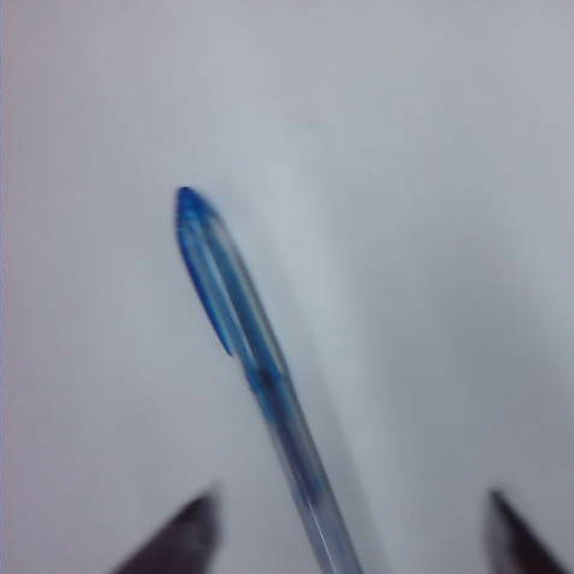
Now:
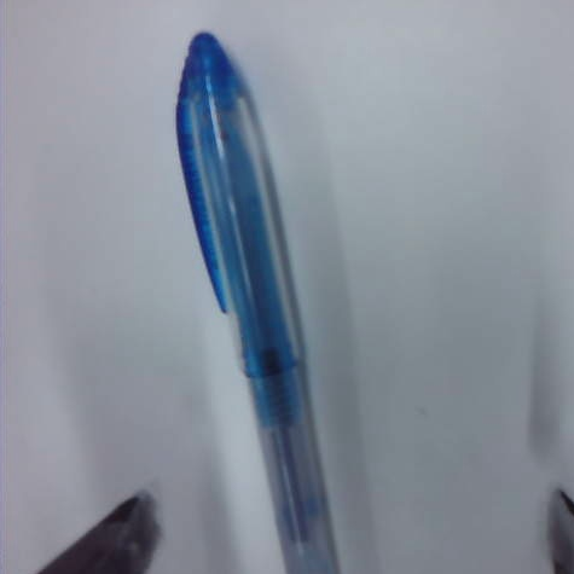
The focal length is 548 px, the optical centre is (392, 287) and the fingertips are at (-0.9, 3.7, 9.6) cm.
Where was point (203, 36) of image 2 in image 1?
[183, 189]
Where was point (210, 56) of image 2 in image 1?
[190, 198]
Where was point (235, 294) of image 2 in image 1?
[234, 340]
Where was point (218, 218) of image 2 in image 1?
[214, 292]
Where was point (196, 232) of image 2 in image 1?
[203, 305]
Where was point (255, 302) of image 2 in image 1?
[247, 342]
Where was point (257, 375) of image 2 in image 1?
[258, 389]
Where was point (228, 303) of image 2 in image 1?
[231, 348]
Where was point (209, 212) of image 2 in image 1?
[208, 290]
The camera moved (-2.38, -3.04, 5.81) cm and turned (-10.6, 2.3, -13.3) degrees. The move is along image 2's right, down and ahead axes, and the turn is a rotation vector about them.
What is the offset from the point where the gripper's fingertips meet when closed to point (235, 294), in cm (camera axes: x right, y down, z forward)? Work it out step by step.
In image 1: (234, 340)
Lens distortion: small
With the camera's turn undone = (234, 340) rotated by (10.6, -2.3, 13.3) degrees = (213, 198)
Shift in y = 198 − 294 = -96 px
Pixels from centre = 198 − 287 = -89 px
Depth = (focal length × move down − pixels from centre × move ahead) ÷ shift = (548 × (-3.04) − (-89) × 5.81) ÷ (-96) = (-1665.92 − (-517.09)) ÷ (-96) = -1148.83 ÷ (-96) = 12.0 cm
Right of the camera = (x − centre x) × depth ÷ focal length = (235 − 392) × 12.0 ÷ 548 = -3.4 cm
Down from the camera = (y − centre y) × depth ÷ focal length = (294 − 287) × 12.0 ÷ 548 = 0.2 cm
Offset = (right, down, depth) − fingertips = (-3.4, 0.2, 12.0) − (-0.9, 3.7, 9.6) = (-2.5, -3.5, 2.4) cm
If I closed now, would that point be between the fingertips? no
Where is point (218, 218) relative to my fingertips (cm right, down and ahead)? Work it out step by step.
In image 1: (214, 292)
Lens distortion: small
With the camera's turn undone = (214, 292) rotated by (10.6, -2.3, 13.3) degrees = (201, 144)
Shift in y = 144 − 218 = -74 px
Pixels from centre = 144 − 287 = -143 px
Depth = (focal length × move down − pixels from centre × move ahead) ÷ shift = (548 × (-3.04) − (-143) × 5.81) ÷ (-74) = (-1665.92 − (-830.83)) ÷ (-74) = -835.09 ÷ (-74) = 11.3 cm
Right of the camera = (x − centre x) × depth ÷ focal length = (218 − 392) × 11.3 ÷ 548 = -3.6 cm
Down from the camera = (y − centre y) × depth ÷ focal length = (218 − 287) × 11.3 ÷ 548 = -1.4 cm
Offset = (right, down, depth) − fingertips = (-3.6, -1.4, 11.3) − (-0.9, 3.7, 9.6) = (-2.7, -5.1, 1.7) cm
If I closed now, would that point be between the fingertips? no
